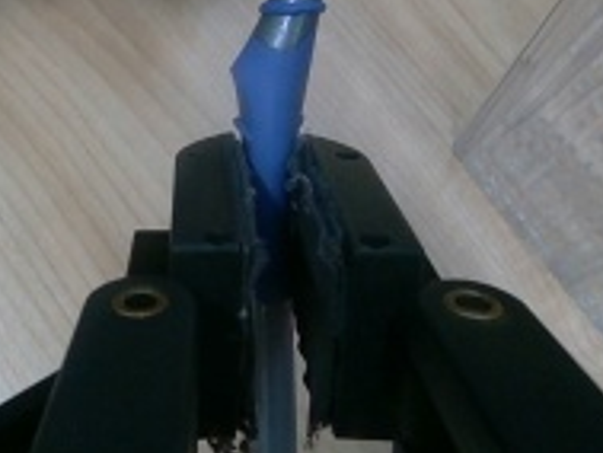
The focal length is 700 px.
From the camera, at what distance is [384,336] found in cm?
8.1

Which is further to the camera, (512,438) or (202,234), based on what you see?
(202,234)

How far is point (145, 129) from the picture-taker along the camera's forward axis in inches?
8.05

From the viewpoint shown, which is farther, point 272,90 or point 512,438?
point 272,90

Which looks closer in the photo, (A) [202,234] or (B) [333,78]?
(A) [202,234]

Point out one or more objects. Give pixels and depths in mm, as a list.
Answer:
- toothbrush (291, 23): 96 mm

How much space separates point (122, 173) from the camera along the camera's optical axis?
0.199 metres

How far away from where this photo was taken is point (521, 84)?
0.173 meters

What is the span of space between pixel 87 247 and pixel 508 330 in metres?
0.144

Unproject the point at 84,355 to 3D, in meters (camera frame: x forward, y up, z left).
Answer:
(0.063, -0.012, 0.020)

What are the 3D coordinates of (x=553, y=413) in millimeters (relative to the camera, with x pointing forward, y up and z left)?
(62, -15, -20)

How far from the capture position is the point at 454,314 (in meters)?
0.074

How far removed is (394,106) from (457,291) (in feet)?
0.488

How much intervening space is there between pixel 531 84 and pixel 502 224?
0.178 ft

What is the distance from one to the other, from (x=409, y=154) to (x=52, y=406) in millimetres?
171

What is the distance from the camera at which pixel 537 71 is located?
0.166m

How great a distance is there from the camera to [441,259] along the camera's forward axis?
0.206m

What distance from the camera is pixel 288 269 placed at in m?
0.104
